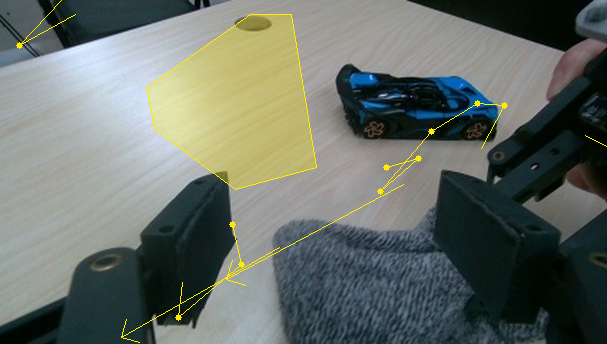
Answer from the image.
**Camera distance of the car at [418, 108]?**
26.1cm.

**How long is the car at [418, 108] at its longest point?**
13.4cm.

